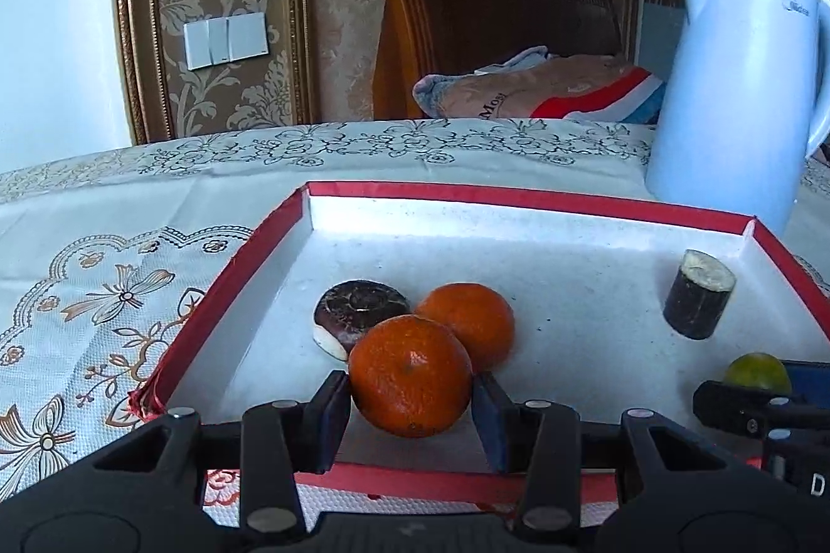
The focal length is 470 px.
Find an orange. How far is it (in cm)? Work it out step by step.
Position in the image: (409, 371)
Edge pixels: (399, 315), (421, 436)
Span in the image = sqrt((421 - 399)^2 + (436 - 315)^2) = 123 px
True span ≈ 4.0 cm
Depth = focal length * true span / span in the image = 470 * 4.0 / 123 = 15.3 cm
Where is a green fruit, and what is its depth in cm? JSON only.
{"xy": [761, 371], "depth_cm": 14.1}
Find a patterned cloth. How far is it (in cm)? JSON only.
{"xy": [58, 278], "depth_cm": 26.3}
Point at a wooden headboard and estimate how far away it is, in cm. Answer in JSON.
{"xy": [462, 9], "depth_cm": 116.0}
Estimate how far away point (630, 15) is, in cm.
270.7
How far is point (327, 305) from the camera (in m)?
0.204
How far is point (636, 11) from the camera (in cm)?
285.1
